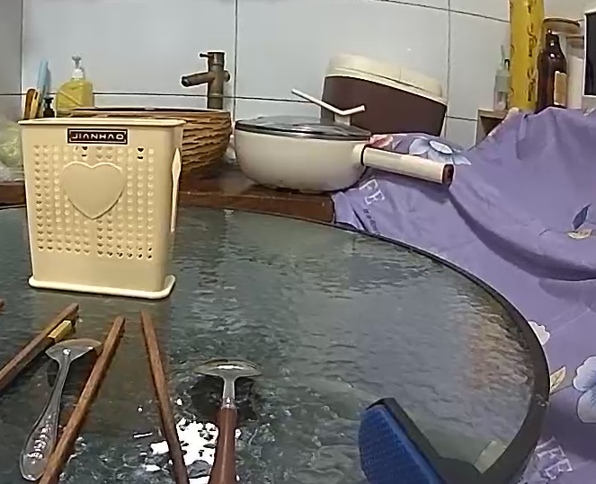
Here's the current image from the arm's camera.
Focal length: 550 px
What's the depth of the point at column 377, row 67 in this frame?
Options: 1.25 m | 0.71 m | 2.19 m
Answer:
1.25 m
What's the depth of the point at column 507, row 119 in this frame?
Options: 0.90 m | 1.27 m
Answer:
1.27 m
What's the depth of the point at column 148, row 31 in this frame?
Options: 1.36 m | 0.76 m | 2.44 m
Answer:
1.36 m
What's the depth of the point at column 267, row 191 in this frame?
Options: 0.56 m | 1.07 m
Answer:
1.07 m
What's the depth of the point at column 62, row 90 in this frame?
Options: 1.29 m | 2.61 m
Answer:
1.29 m
